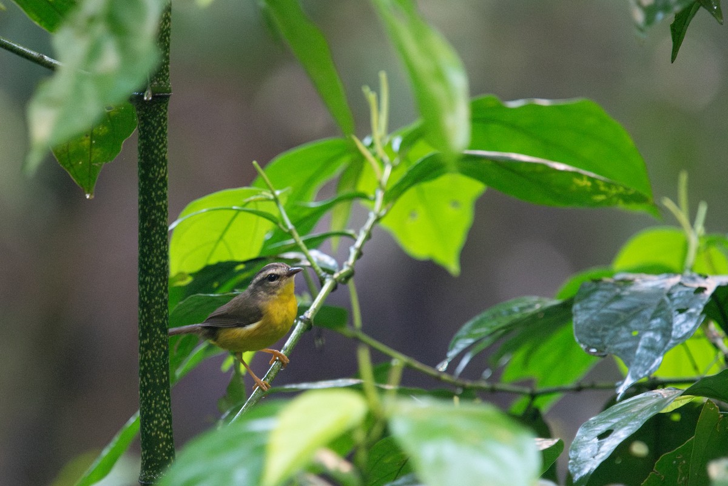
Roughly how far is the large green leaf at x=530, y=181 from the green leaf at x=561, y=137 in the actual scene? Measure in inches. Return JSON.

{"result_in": 2.7}

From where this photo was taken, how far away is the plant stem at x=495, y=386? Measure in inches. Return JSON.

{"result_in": 25.4}

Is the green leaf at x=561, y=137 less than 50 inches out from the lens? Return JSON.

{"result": true}

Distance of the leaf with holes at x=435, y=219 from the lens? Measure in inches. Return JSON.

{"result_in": 31.0}

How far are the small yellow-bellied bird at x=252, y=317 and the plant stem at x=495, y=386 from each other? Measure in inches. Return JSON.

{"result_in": 7.5}

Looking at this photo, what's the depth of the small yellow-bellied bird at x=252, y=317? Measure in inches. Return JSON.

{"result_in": 28.9}

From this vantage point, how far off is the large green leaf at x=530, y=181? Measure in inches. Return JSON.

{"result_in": 24.4}

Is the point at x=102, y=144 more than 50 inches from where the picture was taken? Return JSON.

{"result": false}

